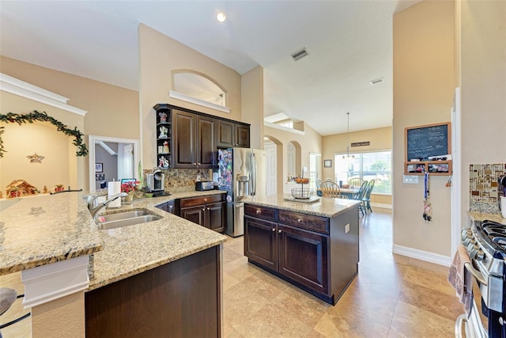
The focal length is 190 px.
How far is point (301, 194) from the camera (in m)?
2.44
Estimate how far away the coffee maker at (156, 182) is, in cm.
294.9
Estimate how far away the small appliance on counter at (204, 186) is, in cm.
367.2
